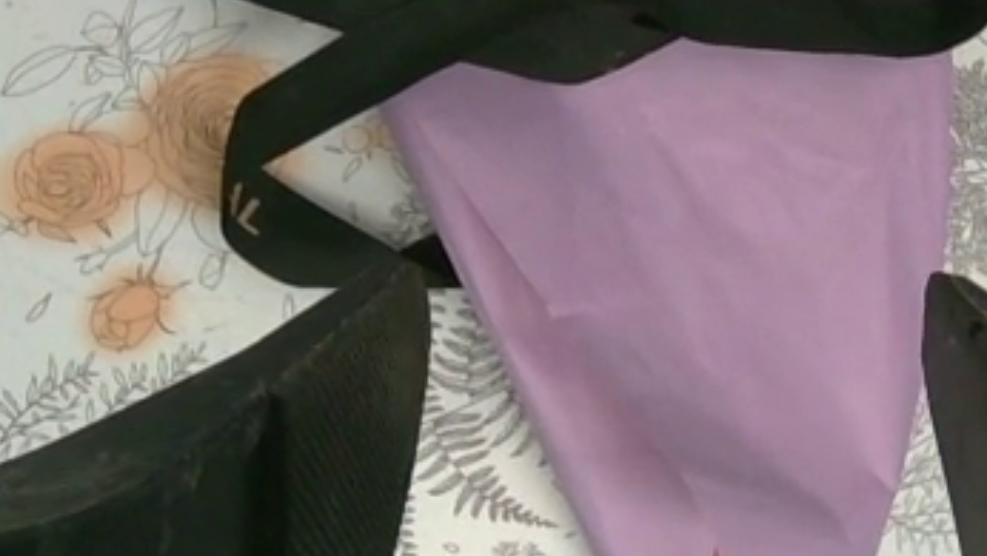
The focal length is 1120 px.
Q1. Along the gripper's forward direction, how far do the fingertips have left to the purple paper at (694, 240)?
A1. 4.5 in

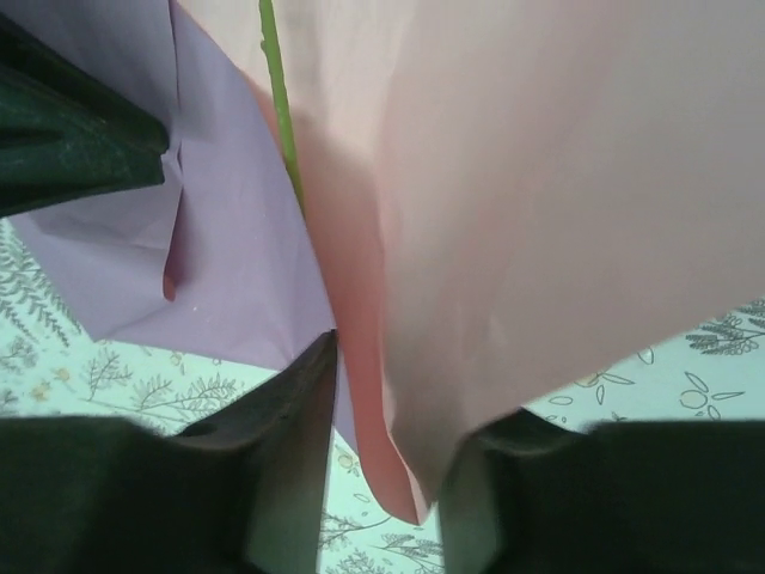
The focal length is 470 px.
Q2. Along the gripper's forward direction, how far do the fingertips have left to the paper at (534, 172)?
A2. 2.0 in

